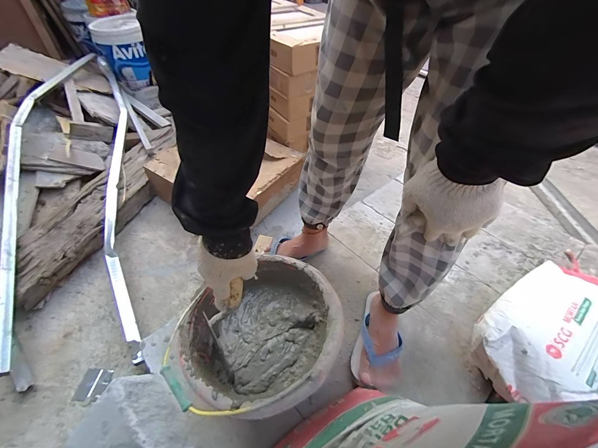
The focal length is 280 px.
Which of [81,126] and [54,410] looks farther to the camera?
[81,126]

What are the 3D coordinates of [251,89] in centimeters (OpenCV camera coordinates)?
(-4.5, -12.7, 26.0)

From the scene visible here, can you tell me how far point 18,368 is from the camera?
0.700m

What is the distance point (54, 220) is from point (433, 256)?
3.762 ft

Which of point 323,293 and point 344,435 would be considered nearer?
point 344,435

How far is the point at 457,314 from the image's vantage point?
2.383 feet

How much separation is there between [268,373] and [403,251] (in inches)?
13.41

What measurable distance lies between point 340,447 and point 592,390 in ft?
1.536

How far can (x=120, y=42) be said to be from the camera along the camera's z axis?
152.5 cm

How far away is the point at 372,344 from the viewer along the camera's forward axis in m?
0.616

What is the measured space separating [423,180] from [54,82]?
5.850 feet

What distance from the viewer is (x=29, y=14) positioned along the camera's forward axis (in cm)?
184.2

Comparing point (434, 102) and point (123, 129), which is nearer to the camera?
point (434, 102)

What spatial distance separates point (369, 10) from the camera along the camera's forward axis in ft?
1.281

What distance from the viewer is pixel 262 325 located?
58.2cm

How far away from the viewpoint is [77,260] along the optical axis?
901 mm

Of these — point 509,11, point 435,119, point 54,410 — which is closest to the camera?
point 509,11

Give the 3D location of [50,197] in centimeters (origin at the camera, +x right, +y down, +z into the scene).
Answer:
(-96.2, -10.4, 107.2)

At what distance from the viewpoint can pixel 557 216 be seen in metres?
1.185

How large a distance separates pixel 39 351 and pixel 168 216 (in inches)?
20.95

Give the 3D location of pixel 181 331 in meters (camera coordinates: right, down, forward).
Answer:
(-0.208, 0.191, 0.491)

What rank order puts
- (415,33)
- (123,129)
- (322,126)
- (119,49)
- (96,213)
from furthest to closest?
(119,49)
(123,129)
(96,213)
(322,126)
(415,33)

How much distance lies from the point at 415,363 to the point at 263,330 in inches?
14.44
